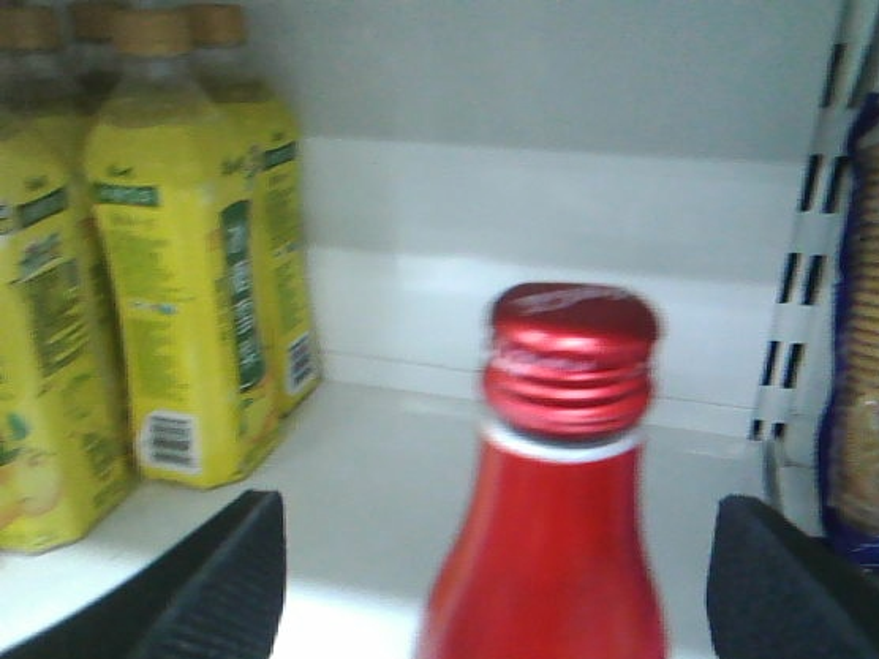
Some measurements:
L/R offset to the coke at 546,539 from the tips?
0.006 meters right
